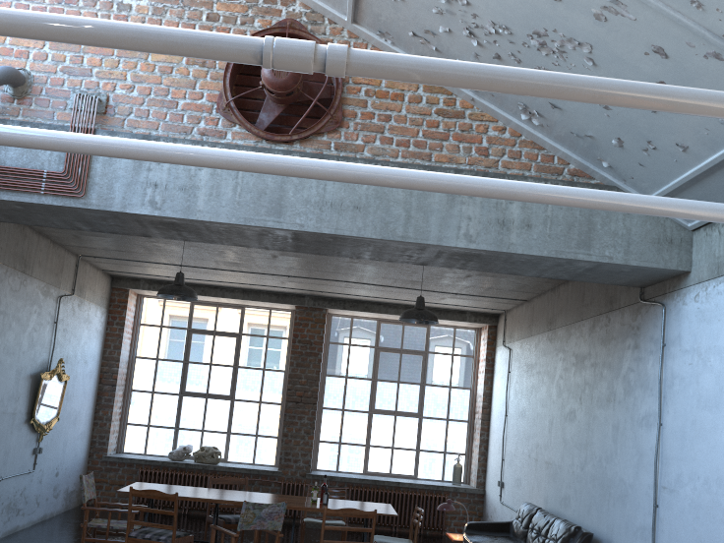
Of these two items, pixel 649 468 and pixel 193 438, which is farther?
pixel 193 438

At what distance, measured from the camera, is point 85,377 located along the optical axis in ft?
46.6

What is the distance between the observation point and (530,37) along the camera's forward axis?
5978mm

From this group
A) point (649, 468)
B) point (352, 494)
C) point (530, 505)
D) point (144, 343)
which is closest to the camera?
point (649, 468)

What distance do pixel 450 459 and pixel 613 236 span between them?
945 centimetres

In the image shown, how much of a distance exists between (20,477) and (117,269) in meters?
3.93

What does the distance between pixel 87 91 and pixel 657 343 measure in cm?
544

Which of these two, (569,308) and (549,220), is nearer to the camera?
(549,220)

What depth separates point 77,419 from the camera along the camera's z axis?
45.9 feet

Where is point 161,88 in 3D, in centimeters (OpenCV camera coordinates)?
(-168, -154, 740)

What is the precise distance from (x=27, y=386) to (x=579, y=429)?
7045 millimetres

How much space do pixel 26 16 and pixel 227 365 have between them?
13619mm

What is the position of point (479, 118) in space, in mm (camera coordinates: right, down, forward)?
(1011, -1314, 7487)

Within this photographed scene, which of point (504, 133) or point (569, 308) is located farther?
point (569, 308)

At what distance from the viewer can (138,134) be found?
722cm

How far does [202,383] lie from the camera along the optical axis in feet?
52.3

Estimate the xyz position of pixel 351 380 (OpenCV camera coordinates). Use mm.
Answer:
(-188, 2005, 16077)

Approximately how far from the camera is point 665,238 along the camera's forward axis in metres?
7.30

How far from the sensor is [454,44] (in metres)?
6.72

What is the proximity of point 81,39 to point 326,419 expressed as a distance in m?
13.7

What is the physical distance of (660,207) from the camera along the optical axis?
4.01 meters

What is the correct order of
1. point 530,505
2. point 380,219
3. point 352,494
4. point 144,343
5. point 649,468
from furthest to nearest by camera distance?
point 144,343 → point 352,494 → point 530,505 → point 649,468 → point 380,219

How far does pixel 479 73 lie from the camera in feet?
8.91
